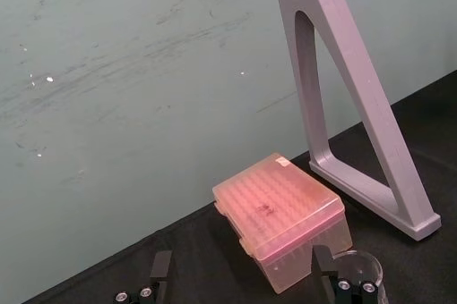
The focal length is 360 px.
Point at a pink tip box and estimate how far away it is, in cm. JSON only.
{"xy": [281, 216], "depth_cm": 27.8}
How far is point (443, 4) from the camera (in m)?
0.789
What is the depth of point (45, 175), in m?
0.650
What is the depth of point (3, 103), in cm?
59.4
